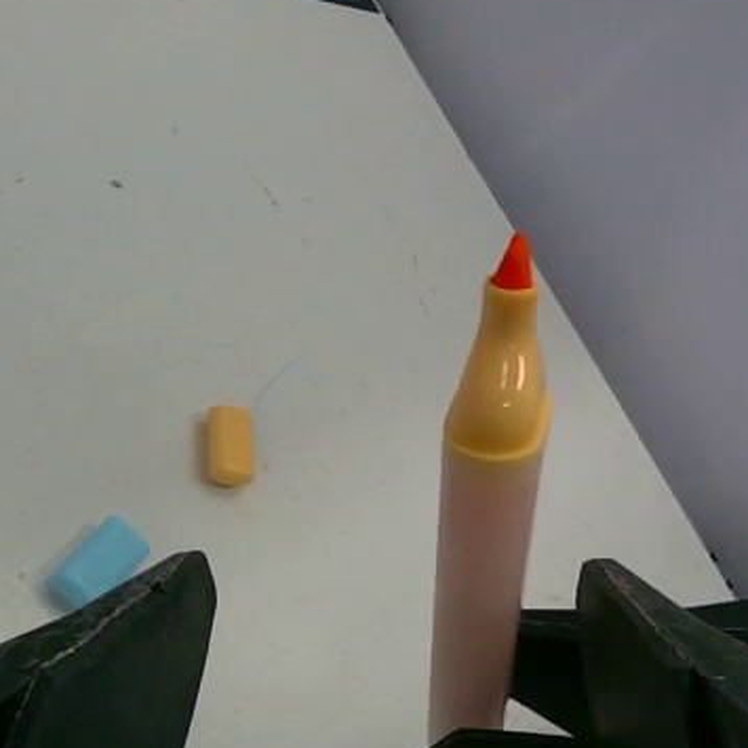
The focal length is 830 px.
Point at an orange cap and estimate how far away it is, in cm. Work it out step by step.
Location: (228, 443)
Endpoints: (228, 405), (228, 487)
Span in pixels = 487 − 405 = 82 px
Actual span ≈ 4.3 cm
Distance = focal length × actual span ÷ span in pixels = 830 × 4.3 ÷ 82 = 43.5 cm
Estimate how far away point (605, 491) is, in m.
0.663
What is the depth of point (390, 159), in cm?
66.2
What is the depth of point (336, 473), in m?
0.480
